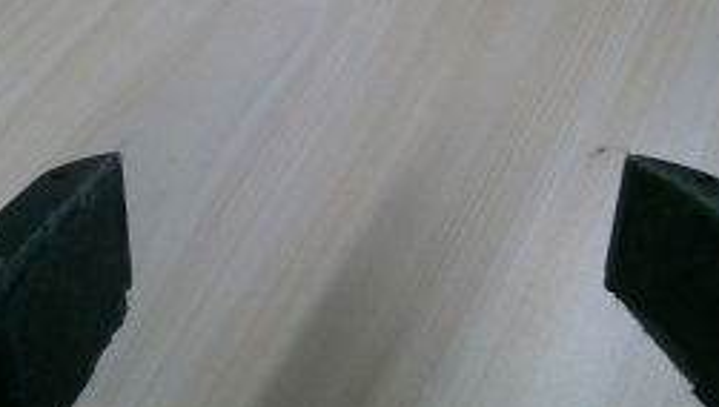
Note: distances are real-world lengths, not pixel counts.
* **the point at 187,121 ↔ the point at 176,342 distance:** 64 millimetres.
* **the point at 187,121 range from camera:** 183 millimetres.
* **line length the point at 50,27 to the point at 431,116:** 125 millimetres.
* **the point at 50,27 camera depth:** 189 millimetres.
